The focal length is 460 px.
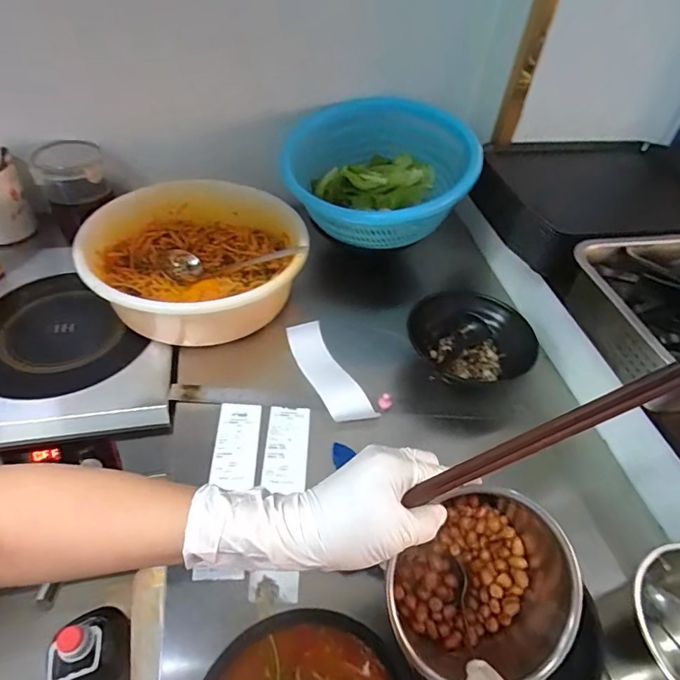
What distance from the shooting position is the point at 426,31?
87.7 cm

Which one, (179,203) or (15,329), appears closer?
(15,329)

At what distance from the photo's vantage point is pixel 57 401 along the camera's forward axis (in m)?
0.653

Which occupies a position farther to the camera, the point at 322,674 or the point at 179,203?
the point at 179,203

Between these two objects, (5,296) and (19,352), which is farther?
(5,296)

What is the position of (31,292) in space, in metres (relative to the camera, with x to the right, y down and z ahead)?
(-0.540, -0.083, 0.810)

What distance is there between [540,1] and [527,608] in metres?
0.869

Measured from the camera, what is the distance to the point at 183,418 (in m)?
0.788

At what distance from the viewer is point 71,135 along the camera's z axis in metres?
0.862

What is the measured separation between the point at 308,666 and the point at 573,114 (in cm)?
98.9

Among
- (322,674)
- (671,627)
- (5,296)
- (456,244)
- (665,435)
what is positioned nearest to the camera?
(322,674)

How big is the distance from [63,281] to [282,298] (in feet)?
1.333

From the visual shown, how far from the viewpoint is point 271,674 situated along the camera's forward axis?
0.406m

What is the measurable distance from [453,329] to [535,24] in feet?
1.735

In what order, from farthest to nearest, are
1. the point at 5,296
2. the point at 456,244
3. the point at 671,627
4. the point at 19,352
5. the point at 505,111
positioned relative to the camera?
the point at 456,244
the point at 505,111
the point at 5,296
the point at 19,352
the point at 671,627

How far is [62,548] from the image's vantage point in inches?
11.14

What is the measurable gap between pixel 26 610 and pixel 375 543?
130.8 cm

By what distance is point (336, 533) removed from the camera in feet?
0.941

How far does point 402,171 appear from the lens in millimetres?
921

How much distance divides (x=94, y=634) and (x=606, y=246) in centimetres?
110.5

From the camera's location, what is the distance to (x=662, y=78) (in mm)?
858

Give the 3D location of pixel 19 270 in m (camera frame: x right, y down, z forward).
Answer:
(-0.573, -0.125, 0.830)

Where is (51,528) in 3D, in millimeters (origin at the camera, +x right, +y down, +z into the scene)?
(-173, 113, 278)
